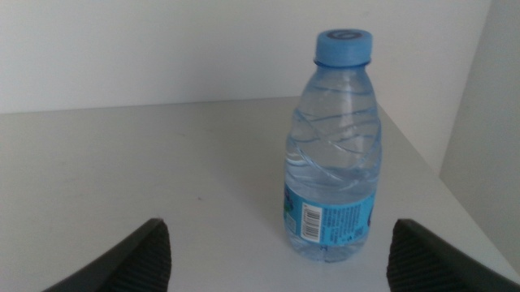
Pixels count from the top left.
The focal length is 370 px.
required jaw opening for the bottle - 6.2 centimetres.
true width of the blue cap - 3.1 centimetres.
the bottle estimated length - 16.2 centimetres.
